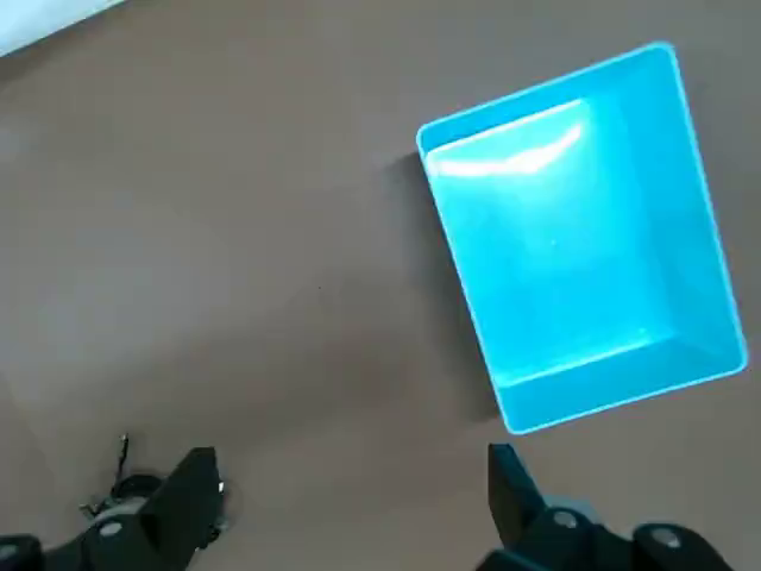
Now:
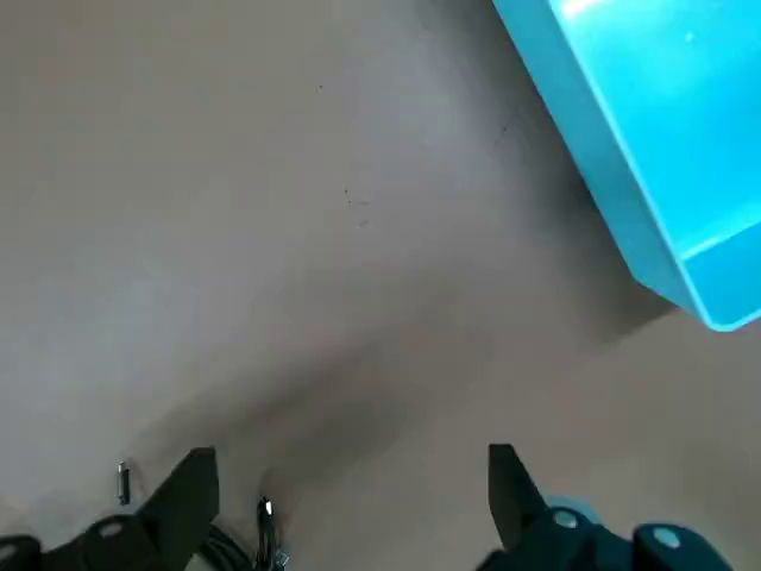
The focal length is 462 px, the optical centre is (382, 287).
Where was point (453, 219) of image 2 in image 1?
[383, 321]
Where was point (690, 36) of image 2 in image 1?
[554, 241]
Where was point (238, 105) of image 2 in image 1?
[260, 219]
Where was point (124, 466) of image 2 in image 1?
[126, 436]
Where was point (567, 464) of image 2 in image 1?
[429, 499]
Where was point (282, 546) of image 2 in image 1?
[223, 516]
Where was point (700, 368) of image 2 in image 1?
[527, 453]
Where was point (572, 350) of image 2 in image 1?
[445, 423]
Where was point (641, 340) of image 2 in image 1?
[491, 426]
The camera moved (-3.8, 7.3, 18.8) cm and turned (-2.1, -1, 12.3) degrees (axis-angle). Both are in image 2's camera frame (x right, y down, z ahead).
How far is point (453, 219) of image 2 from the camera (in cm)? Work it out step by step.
In image 1: (383, 321)
Lens distortion: small
Without the rotation = (383, 321) rotated by (2.1, 1, -12.3) degrees = (396, 302)
Disparity in y = 302 - 219 = 83 px
Pixels from centre = 302 - 287 = 15 px
Depth = (focal length * move down - pixels from centre * move ahead) / disparity = (462 * 7.3 - 15 * 18.8) / 83 = (3372.6 - 282) / 83 = 3090.6 / 83 = 37.2 cm
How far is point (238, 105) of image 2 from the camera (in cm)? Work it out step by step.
In image 1: (260, 219)
Lens distortion: small
Without the rotation = (260, 219) rotated by (2.1, 1, -12.3) degrees = (254, 229)
Disparity in y = 229 - 105 = 124 px
Pixels from centre = 229 - 287 = -58 px
Depth = (focal length * move down - pixels from centre * move ahead) / disparity = (462 * 7.3 - (-58) * 18.8) / 124 = (3372.6 - (-1090.4)) / 124 = 4463 / 124 = 36.0 cm
